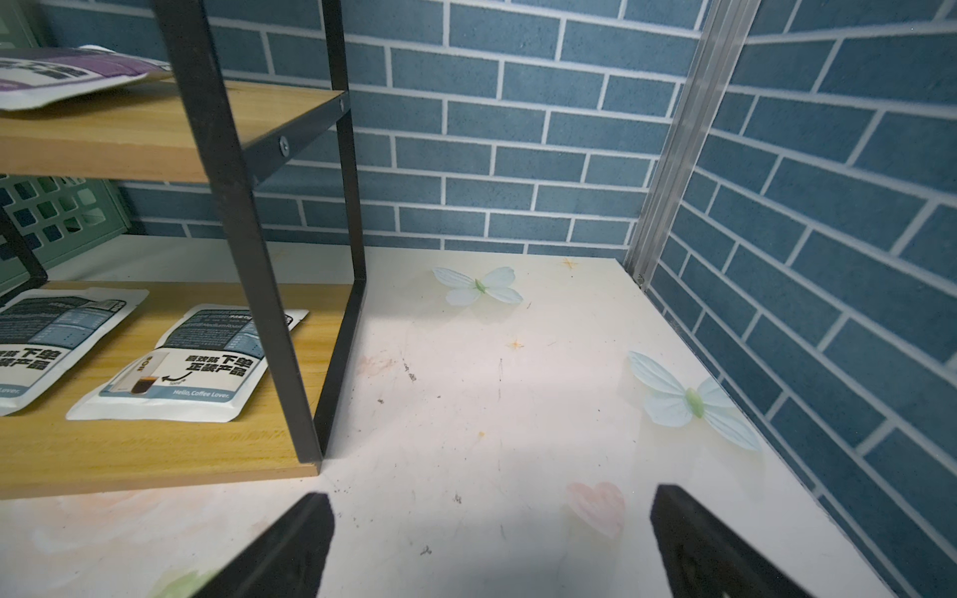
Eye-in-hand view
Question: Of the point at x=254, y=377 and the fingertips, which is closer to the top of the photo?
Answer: The point at x=254, y=377.

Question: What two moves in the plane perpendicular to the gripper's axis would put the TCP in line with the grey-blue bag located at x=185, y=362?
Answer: 0.215 metres left, then 0.052 metres down.

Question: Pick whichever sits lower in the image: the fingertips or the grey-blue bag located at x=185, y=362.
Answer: The fingertips.

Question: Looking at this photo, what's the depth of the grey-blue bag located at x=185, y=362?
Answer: 0.240 metres.

